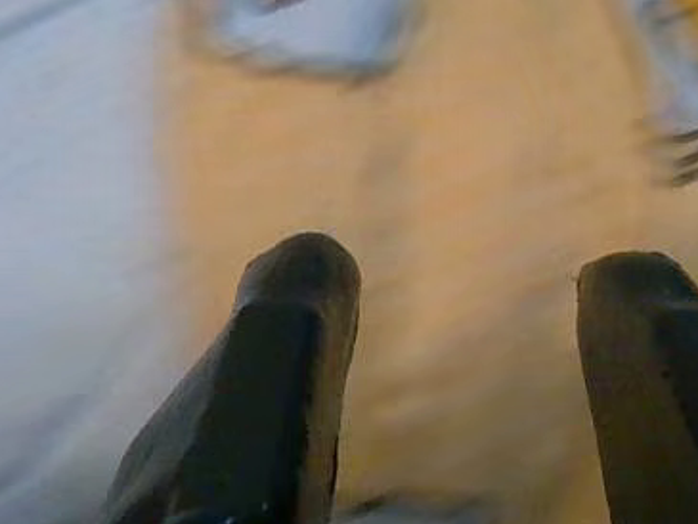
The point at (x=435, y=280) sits 32.0 cm from the camera.
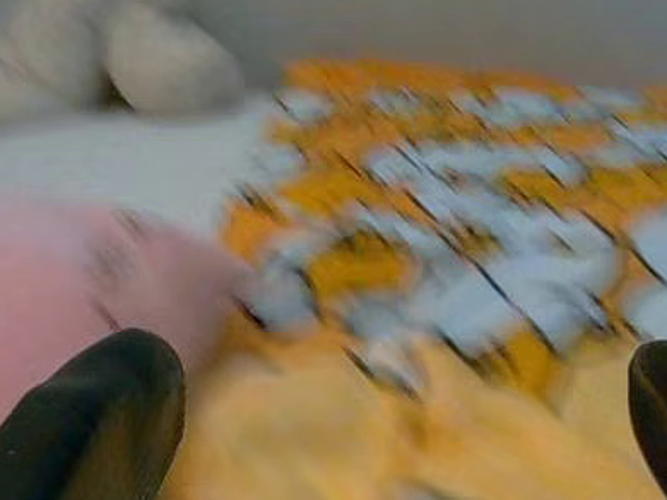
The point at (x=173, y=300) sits 34.4 cm from the camera.
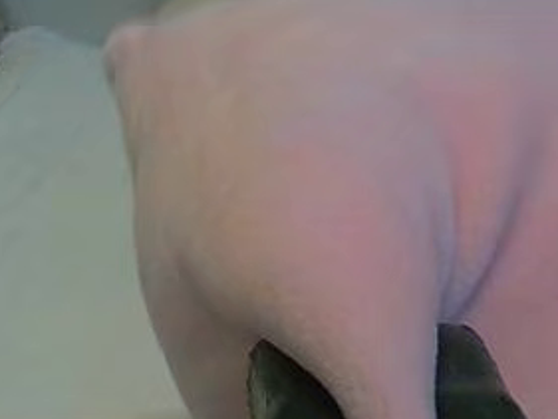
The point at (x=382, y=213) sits 8.5 cm from the camera.
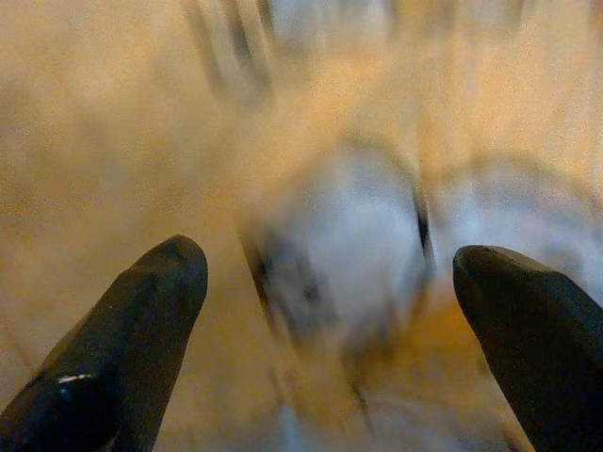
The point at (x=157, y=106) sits 12.4 cm from the camera.
